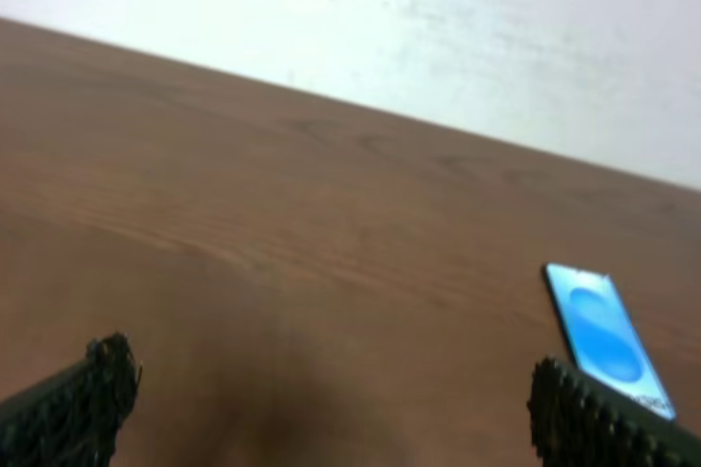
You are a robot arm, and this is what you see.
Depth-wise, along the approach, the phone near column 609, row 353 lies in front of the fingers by 0.22 metres.
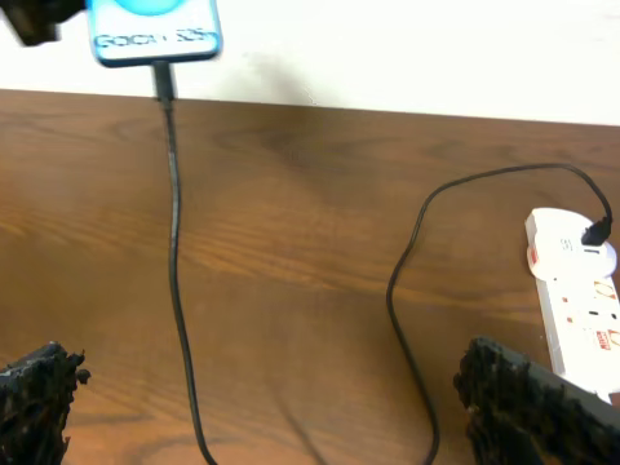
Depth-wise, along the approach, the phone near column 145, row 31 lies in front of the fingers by 0.19 metres.
